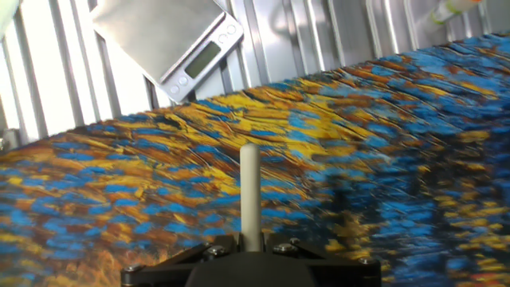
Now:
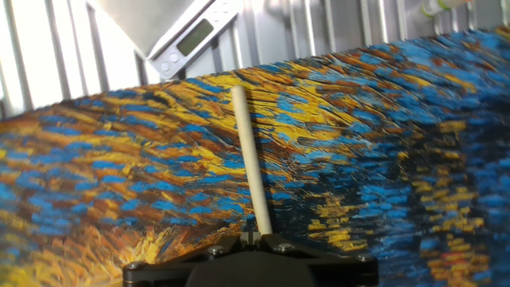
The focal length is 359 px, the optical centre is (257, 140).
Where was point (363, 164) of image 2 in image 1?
[382, 180]
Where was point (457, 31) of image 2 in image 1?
[470, 37]
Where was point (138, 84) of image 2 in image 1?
[149, 109]
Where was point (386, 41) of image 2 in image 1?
[397, 51]
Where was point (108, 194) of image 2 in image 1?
[121, 217]
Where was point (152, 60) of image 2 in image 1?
[161, 84]
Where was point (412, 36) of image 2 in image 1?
[424, 45]
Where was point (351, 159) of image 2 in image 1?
[368, 175]
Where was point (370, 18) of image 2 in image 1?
[379, 30]
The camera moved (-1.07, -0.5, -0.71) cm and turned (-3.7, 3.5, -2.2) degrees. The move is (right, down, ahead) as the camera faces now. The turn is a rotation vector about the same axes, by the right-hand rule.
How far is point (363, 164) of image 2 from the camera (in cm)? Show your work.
In image 1: (382, 180)
Lens distortion: small
Corrected for the turn = (382, 180) rotated by (3.7, -3.5, 2.2) degrees = (356, 160)
Shift in x = 356 - 363 = -7 px, too small to triangulate
Depth by eye ≈ 39.0 cm
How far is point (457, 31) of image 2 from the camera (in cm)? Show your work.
In image 1: (470, 37)
Lens distortion: small
Corrected for the turn = (470, 37) rotated by (3.7, -3.5, 2.2) degrees = (449, 23)
Shift in x = 449 - 457 = -8 px, too small to triangulate
Depth by eye ≈ 38.4 cm
